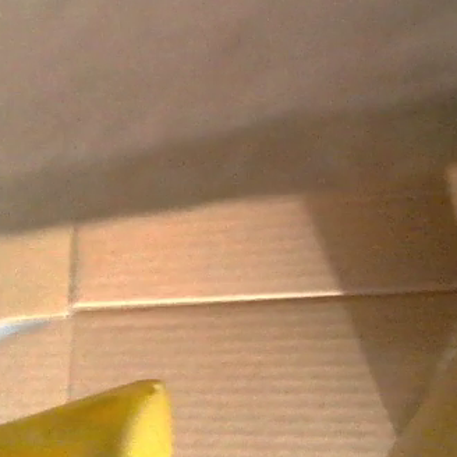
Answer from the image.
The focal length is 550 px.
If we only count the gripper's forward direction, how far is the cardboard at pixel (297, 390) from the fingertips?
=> Around 5.9cm
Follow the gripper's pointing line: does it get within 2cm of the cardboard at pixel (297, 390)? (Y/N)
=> N
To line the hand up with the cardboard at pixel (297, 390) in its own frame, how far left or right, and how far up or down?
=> Left 0.5cm, then down 5.5cm
